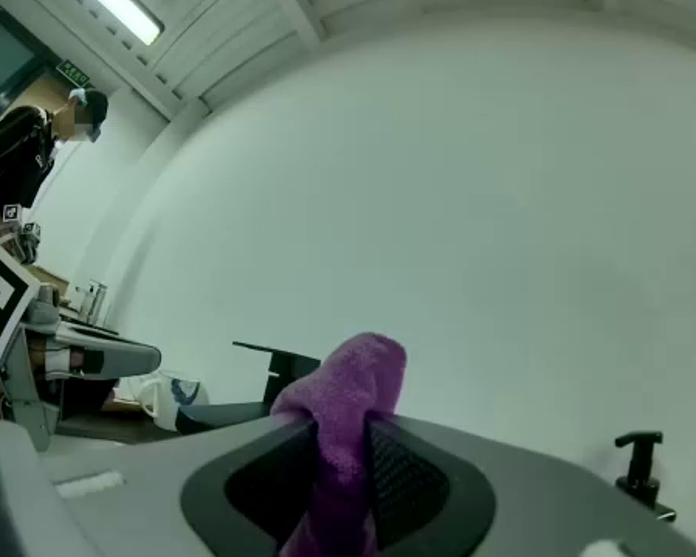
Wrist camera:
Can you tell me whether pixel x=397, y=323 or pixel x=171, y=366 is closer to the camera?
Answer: pixel x=397, y=323
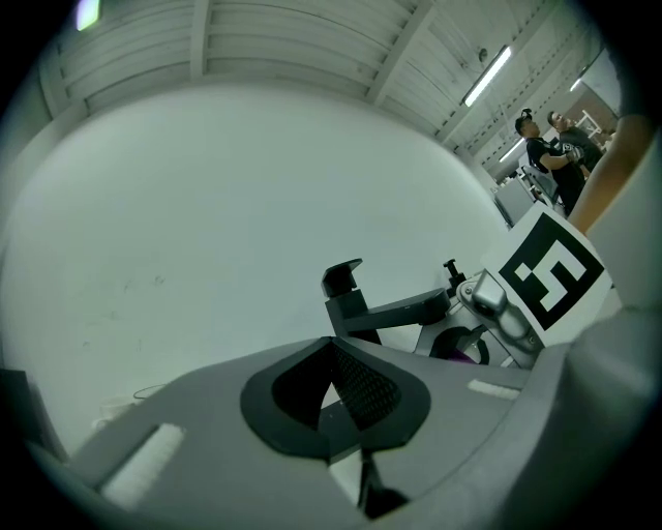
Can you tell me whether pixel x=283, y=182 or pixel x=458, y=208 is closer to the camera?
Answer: pixel x=283, y=182
